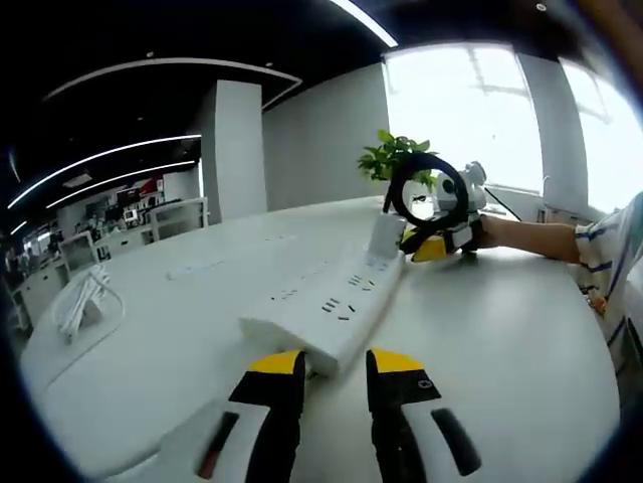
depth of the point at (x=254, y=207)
2.757 metres

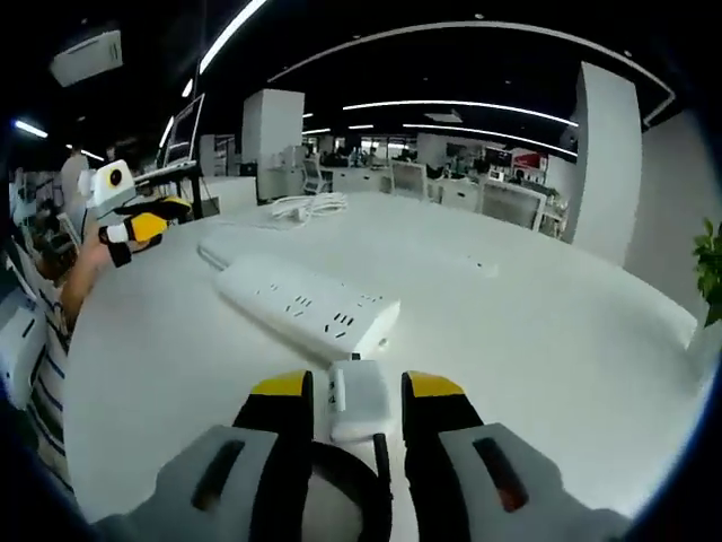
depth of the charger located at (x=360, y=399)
0.115 metres

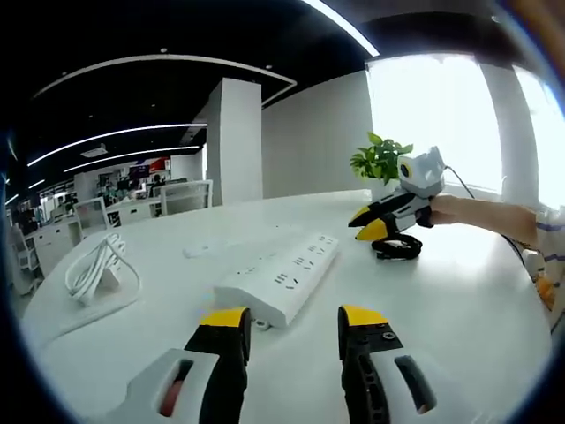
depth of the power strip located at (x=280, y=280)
0.182 metres

